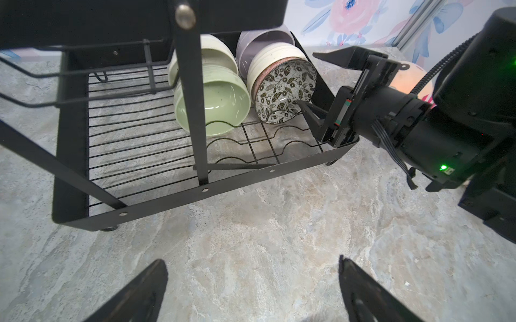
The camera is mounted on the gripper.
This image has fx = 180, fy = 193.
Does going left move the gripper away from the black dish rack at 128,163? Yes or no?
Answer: no
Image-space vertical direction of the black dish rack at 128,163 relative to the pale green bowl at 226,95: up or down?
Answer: down
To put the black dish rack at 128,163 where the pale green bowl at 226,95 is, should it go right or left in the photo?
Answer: right
